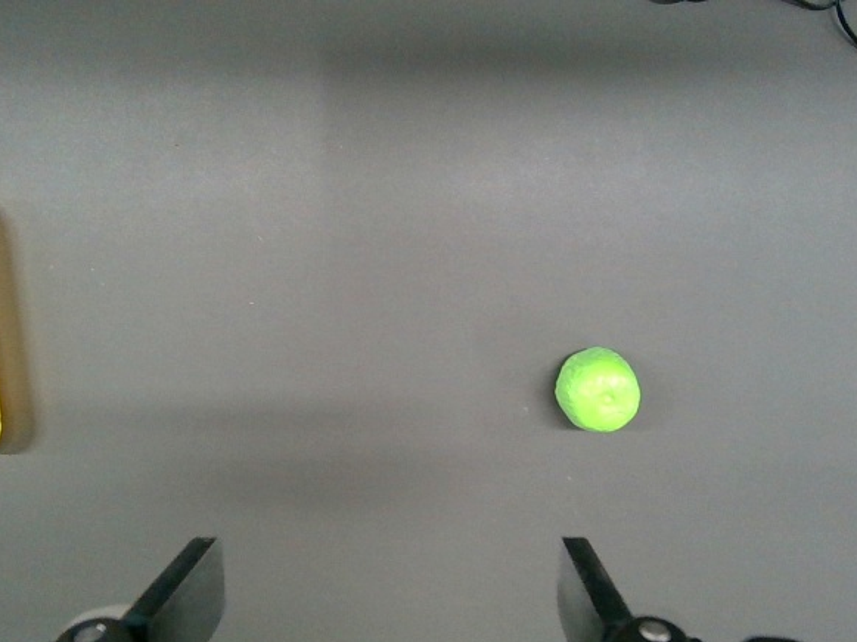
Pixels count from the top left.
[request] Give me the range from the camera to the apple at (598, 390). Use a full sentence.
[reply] Along the camera's viewing axis, the apple at (598, 390) is 499 mm out.
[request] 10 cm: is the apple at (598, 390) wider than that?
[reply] no
